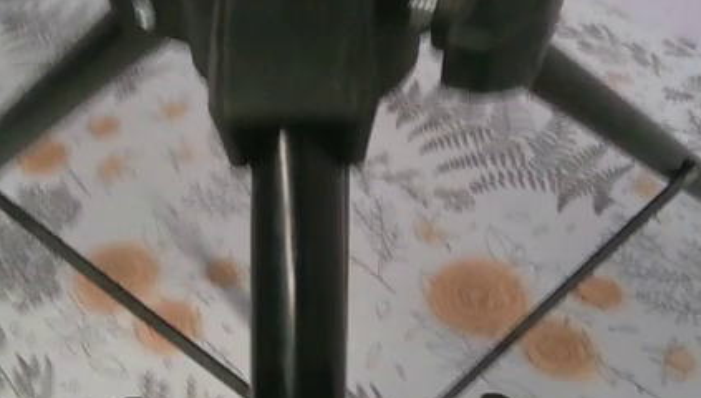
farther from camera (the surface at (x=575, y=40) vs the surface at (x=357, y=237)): The surface at (x=575, y=40).
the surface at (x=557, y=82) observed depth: 19.4 cm.
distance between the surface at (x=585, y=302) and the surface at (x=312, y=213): 26.9 cm.
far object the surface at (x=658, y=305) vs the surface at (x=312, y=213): The surface at (x=658, y=305).
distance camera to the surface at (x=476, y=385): 30.2 cm.
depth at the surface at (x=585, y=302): 33.3 cm.
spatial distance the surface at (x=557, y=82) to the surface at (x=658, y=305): 18.0 cm.
